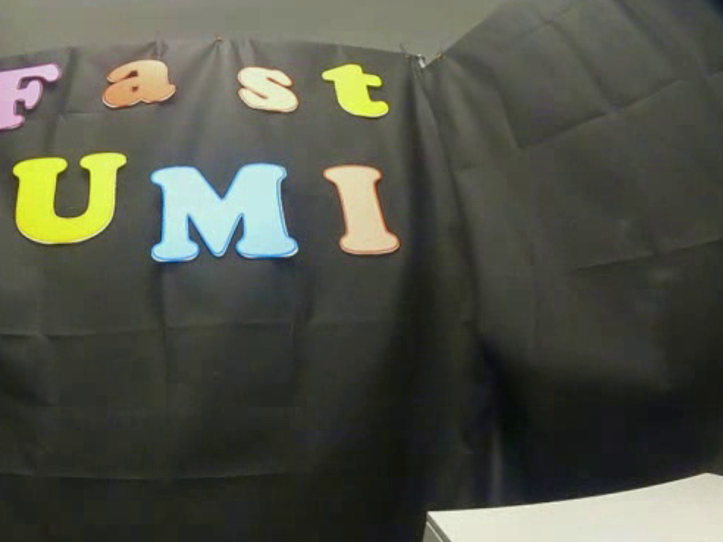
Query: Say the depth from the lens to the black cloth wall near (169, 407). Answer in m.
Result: 1.0m
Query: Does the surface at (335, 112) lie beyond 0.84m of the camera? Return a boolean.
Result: true
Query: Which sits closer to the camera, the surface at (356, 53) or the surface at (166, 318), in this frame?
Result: the surface at (166, 318)
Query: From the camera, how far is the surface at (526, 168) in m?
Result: 1.3m
